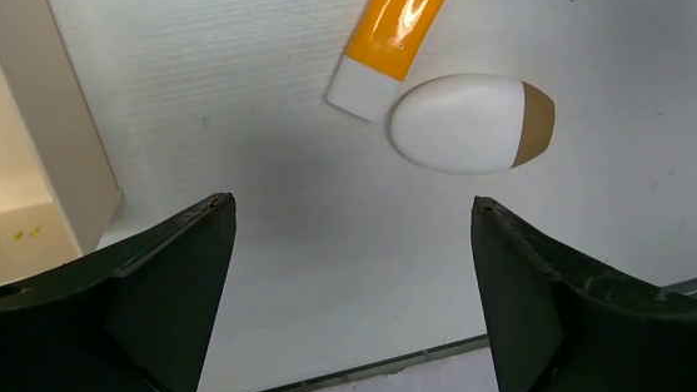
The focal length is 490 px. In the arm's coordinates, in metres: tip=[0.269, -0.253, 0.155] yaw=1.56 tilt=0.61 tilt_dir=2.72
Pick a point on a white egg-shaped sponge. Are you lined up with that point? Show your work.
White egg-shaped sponge: at (459, 123)
Going straight down, the gripper lands at: (294, 102)
Gap right in the image ~ 0.091 m
Gap up in the image ~ -0.013 m
Image right, in the arm's axes = (cos(yaw), sin(yaw)) = (cos(1.56), sin(1.56)) = (0.011, 1.000)
Image up, in the arm's axes = (-sin(yaw), cos(yaw)) = (-1.000, 0.011)
Move = gap right * image right + gap up * image up = 0.091 * (0.011, 1.000) + (-0.013) * (-1.000, 0.011) = (0.014, 0.091) m
Goal = tip + move = (0.269, -0.253) + (0.014, 0.091) = (0.283, -0.162) m
Distance to move = sqrt(0.014**2 + 0.091**2) = 0.092 m
Lined up (within 0.02 m)? 0.092 >= 0.02, so no
